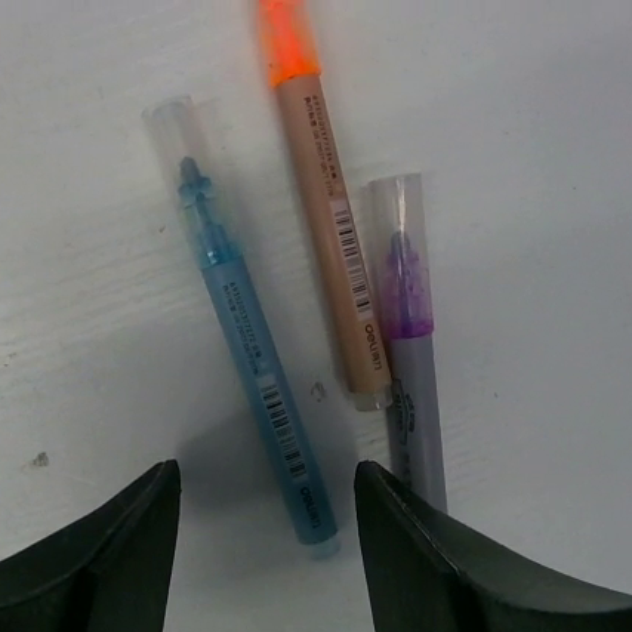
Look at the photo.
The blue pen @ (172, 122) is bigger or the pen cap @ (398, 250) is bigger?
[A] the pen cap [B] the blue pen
[B]
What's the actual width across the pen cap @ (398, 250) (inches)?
0.6 in
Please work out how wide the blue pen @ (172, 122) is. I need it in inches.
0.4 in
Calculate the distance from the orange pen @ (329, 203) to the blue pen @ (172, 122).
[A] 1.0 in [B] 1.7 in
[B]
